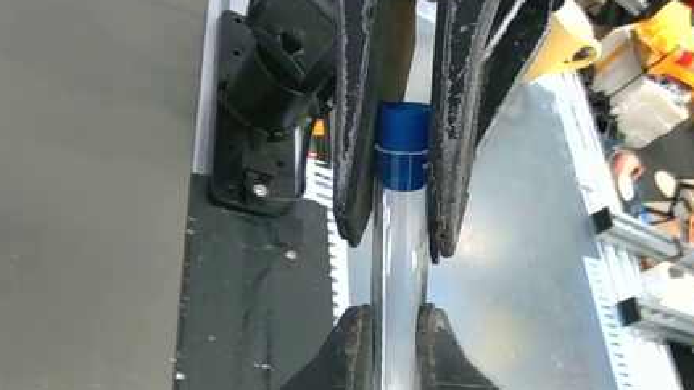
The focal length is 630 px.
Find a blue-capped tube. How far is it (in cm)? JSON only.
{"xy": [403, 128], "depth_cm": 12.3}
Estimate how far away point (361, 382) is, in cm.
10.4
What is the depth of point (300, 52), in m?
0.417
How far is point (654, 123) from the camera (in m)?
3.191
